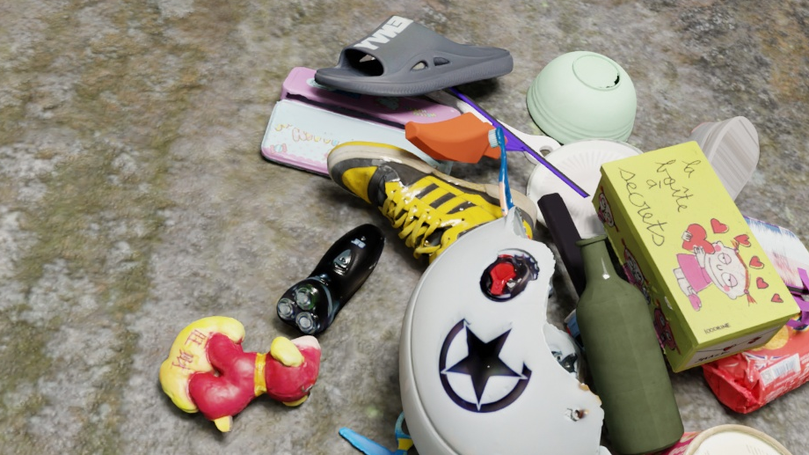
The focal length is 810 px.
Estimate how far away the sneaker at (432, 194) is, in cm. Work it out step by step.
Edges: (327, 158), (534, 234)
True size across the view ≈ 23.3 cm
Size in pixels = √((534 − 327)² + (234 − 158)²) = 221 px
Distance from the camera = focal length × true size ÷ size in pixels = 810 × 23.3 ÷ 221 = 85.4 cm
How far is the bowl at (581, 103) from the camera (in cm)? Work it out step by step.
Edges: (525, 99), (636, 99)
True size across the view ≈ 14.6 cm
Size in pixels = 636 − 525 = 111 px
Distance from the camera = focal length × true size ÷ size in pixels = 810 × 14.6 ÷ 111 = 106.5 cm
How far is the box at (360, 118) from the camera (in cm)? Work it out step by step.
Edges: (271, 117), (452, 164)
True size across the view ≈ 21.8 cm
Size in pixels = √((452 − 271)² + (164 − 117)²) = 187 px
Distance from the camera = focal length × true size ÷ size in pixels = 810 × 21.8 ÷ 187 = 94.4 cm
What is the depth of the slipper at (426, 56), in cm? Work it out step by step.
Edges: (317, 70), (512, 70)
True size across the view ≈ 23.3 cm
Size in pixels = 512 − 317 = 195 px
Distance from the camera = focal length × true size ÷ size in pixels = 810 × 23.3 ÷ 195 = 96.8 cm
